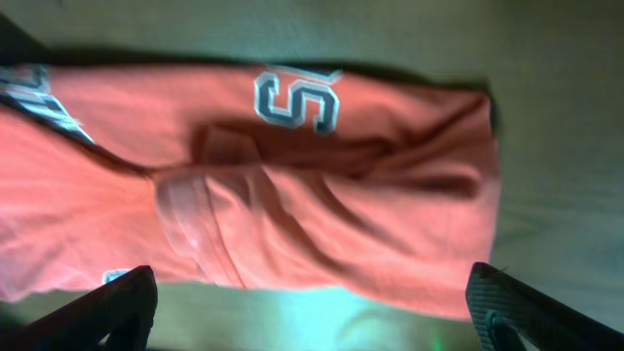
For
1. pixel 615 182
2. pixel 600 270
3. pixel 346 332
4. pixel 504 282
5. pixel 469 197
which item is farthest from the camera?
pixel 346 332

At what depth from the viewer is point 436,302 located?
0.229m

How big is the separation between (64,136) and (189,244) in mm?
110

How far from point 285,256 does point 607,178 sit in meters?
0.208

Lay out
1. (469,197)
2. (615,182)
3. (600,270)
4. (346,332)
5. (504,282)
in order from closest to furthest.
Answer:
(504,282), (469,197), (615,182), (600,270), (346,332)

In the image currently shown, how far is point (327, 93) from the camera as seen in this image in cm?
18.5

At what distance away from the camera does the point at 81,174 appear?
21.6cm

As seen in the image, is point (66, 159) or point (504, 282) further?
point (66, 159)

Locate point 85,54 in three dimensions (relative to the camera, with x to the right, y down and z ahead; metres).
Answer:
(-0.139, -0.075, 0.194)

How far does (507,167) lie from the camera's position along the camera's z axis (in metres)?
0.200

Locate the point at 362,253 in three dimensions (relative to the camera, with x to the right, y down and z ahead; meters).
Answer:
(0.033, 0.049, 0.195)

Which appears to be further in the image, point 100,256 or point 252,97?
point 100,256

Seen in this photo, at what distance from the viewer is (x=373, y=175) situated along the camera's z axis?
0.605 ft

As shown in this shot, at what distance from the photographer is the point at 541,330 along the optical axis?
6.5 centimetres

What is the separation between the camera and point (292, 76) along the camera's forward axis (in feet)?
0.599

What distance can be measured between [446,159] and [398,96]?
0.148ft

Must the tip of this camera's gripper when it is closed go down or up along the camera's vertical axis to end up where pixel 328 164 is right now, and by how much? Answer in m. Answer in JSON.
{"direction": "up", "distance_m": 0.041}

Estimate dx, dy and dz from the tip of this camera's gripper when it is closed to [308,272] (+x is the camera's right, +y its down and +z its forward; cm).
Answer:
(0.0, 2.9, 11.0)

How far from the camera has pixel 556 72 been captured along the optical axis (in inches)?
6.71

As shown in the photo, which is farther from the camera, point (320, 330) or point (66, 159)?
point (320, 330)

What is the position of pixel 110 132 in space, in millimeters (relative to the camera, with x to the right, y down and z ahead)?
(-127, -27, 200)

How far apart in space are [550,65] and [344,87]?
0.364 feet

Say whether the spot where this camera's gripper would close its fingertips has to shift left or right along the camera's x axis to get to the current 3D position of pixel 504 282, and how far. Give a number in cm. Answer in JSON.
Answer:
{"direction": "right", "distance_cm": 4.9}

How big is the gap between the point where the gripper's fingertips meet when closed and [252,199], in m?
0.092

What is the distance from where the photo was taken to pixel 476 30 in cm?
16.5

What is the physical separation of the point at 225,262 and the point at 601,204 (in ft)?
0.806

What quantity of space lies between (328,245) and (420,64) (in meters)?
0.118
